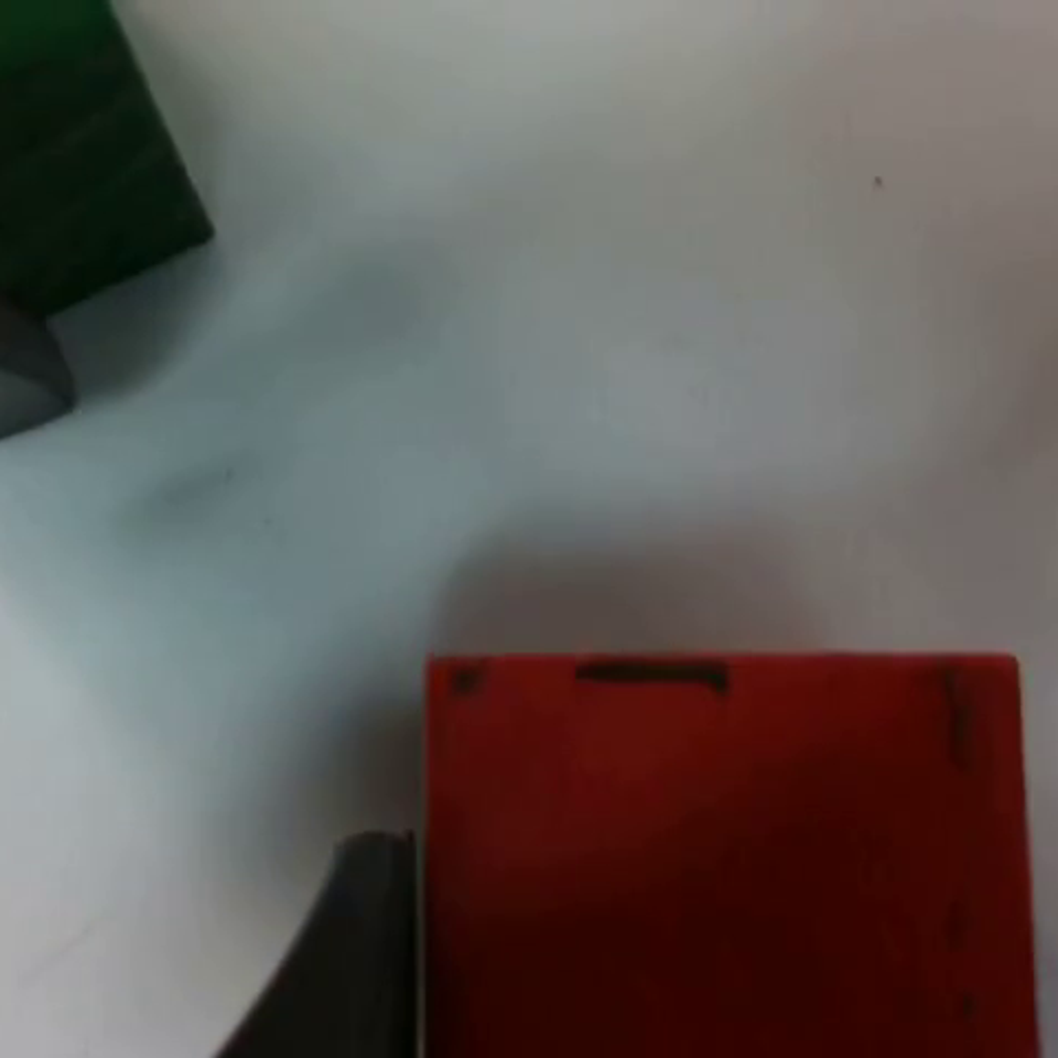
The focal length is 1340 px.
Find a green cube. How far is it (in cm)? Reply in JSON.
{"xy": [27, 157], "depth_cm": 12.6}
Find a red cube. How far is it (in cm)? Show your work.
Location: (721, 860)
Edge pixels: (426, 856), (1028, 856)
Apparent size = 1028 - 426 = 602 px
Real size: about 4.4 cm
Distance = focal length * real size / apparent size = 1340 * 4.4 / 602 = 9.8 cm
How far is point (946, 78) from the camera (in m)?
0.166
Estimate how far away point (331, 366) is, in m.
0.162
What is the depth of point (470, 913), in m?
0.101
